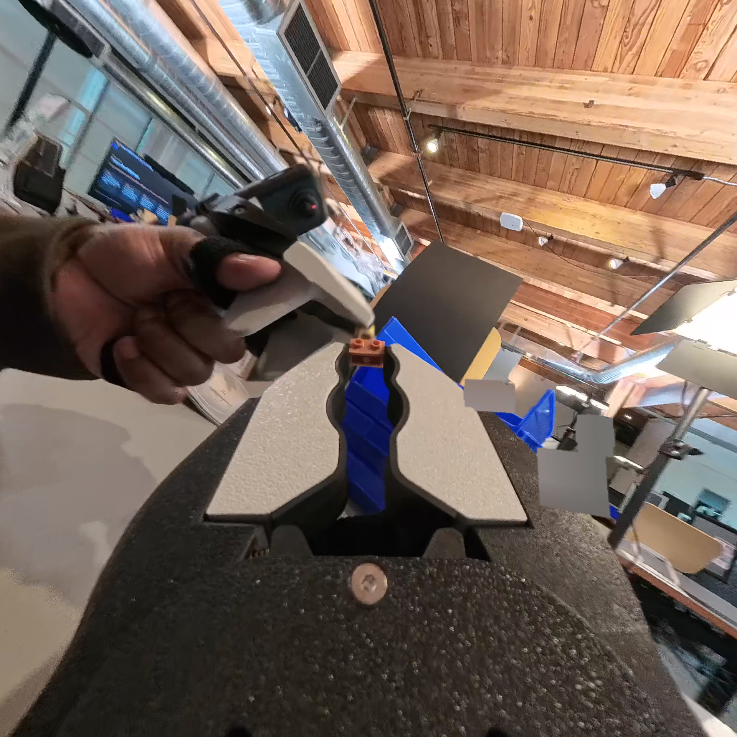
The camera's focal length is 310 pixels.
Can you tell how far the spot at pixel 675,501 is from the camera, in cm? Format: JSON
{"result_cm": 368.1}
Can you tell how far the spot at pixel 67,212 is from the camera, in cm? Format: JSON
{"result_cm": 377.2}
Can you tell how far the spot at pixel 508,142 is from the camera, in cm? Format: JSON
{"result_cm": 291.3}
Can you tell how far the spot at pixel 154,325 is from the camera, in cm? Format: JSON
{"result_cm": 16.9}
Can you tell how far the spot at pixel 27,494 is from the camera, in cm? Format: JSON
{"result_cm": 18.4}
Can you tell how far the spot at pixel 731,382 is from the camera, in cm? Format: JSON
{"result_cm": 59.0}
